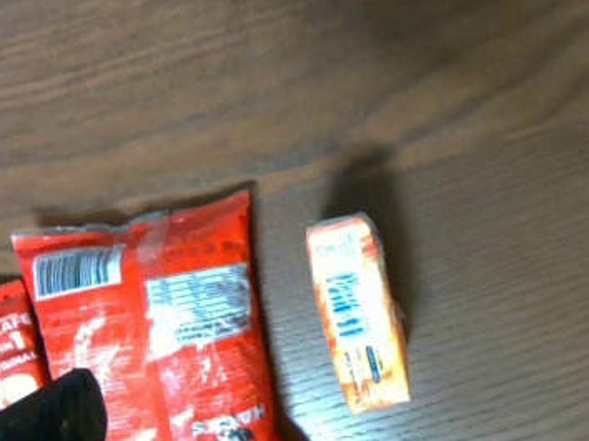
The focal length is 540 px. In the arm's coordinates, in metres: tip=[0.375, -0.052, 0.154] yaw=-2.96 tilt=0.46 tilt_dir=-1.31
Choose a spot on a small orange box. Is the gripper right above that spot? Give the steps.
Small orange box: at (353, 295)
Spot straight below the gripper: (372, 308)
Offset right in the image ≈ -0.008 m
Offset up in the image ≈ 0.006 m
Image right, in the arm's axes = (cos(yaw), sin(yaw)) = (cos(-2.96), sin(-2.96)) = (-0.984, -0.181)
Image up, in the arm's axes = (-sin(yaw), cos(yaw)) = (0.181, -0.984)
Move = offset right × image right + offset up × image up = -0.008 × (-0.984, -0.181) + 0.006 × (0.181, -0.984) = (0.009, -0.004) m
New position = tip + move = (0.375, -0.052) + (0.009, -0.004) = (0.384, -0.056) m
Length of the move = √(0.009² + (-0.004)²) = 0.010 m
Lined up (within 0.02 m)? 0.010 < 0.02, so yes
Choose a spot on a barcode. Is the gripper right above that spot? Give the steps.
Barcode: at (72, 270)
Spot straight below the gripper: (372, 308)
Offset right in the image ≈ -0.133 m
Offset up in the image ≈ 0.011 m
Image right, in the arm's axes = (cos(yaw), sin(yaw)) = (cos(-2.96), sin(-2.96)) = (-0.984, -0.181)
Image up, in the arm's axes = (-sin(yaw), cos(yaw)) = (0.181, -0.984)
Move = offset right × image right + offset up × image up = -0.133 × (-0.984, -0.181) + 0.011 × (0.181, -0.984) = (0.133, 0.013) m
New position = tip + move = (0.375, -0.052) + (0.133, 0.013) = (0.508, -0.039) m
Length of the move = √(0.133² + 0.013²) = 0.134 m
Lined up (within 0.02 m)? 0.134 ≥ 0.02, so no
